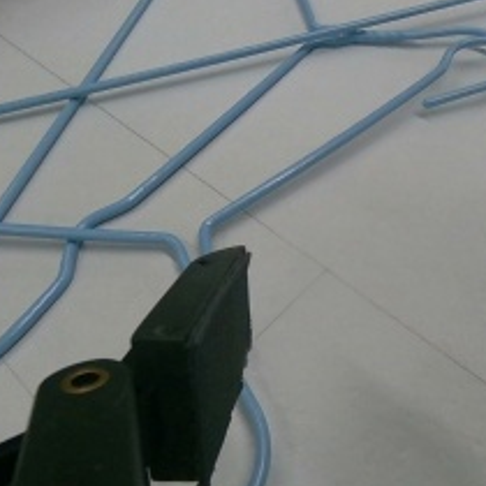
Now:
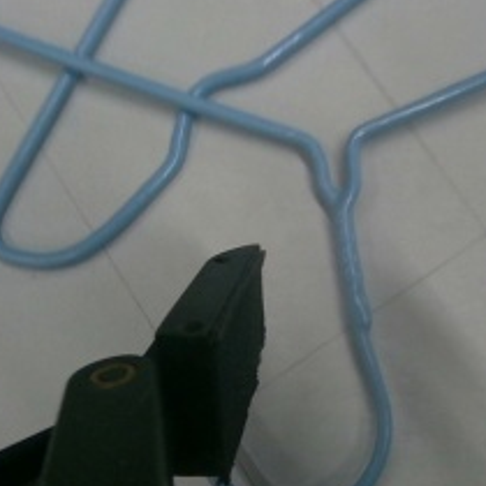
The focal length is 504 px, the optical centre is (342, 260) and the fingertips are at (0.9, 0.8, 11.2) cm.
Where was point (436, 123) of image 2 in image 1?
[268, 208]
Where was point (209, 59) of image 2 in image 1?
[90, 206]
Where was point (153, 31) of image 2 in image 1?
[47, 198]
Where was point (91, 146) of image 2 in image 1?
out of view
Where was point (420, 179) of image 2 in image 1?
[263, 246]
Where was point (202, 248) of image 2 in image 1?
[90, 339]
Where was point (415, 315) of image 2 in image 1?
[280, 343]
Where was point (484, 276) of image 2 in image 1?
[333, 302]
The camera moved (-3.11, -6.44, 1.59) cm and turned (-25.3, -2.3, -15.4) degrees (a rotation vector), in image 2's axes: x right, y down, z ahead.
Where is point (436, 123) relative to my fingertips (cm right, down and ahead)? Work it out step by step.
In image 1: (268, 208)
Lens distortion: small
Without the rotation = (268, 208) rotated by (25.3, 2.3, 15.4) degrees = (331, -61)
Shift in y = -61 − 123 = -184 px
Pixels from centre = -61 − 260 = -321 px
Depth = (focal length × move down − pixels from centre × move ahead) / shift = (504 × (-6.44) − (-321) × 1.59) / (-184) = (-3245.76 − (-510.39)) / (-184) = -2735.37 / (-184) = 14.9 cm
Right of the camera = (x − centre x) × depth / focal length = (436 − 342) × 14.9 / 504 = 2.8 cm
Down from the camera = (y − centre y) × depth / focal length = (123 − 260) × 14.9 / 504 = -4.1 cm
Offset = (right, down, depth) − fingertips = (2.8, -4.1, 14.9) − (0.9, 0.8, 11.2) = (1.9, -4.9, 3.7) cm
Between the fingers? no
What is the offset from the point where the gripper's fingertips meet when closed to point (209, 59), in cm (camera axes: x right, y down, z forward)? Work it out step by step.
In image 1: (90, 206)
Lens distortion: small
Without the rotation = (90, 206) rotated by (25.3, 2.3, 15.4) degrees = (129, -122)
Shift in y = -122 − 59 = -181 px
Pixels from centre = -122 − 260 = -382 px
Depth = (focal length × move down − pixels from centre × move ahead) / shift = (504 × (-6.44) − (-382) × 1.59) / (-181) = (-3245.76 − (-607.38)) / (-181) = -2638.38 / (-181) = 14.6 cm
Right of the camera = (x − centre x) × depth / focal length = (209 − 342) × 14.6 / 504 = -3.9 cm
Down from the camera = (y − centre y) × depth / focal length = (59 − 260) × 14.6 / 504 = -5.8 cm
Offset = (right, down, depth) − fingertips = (-3.9, -5.8, 14.6) − (0.9, 0.8, 11.2) = (-4.8, -6.6, 3.4) cm
Between the fingers? no
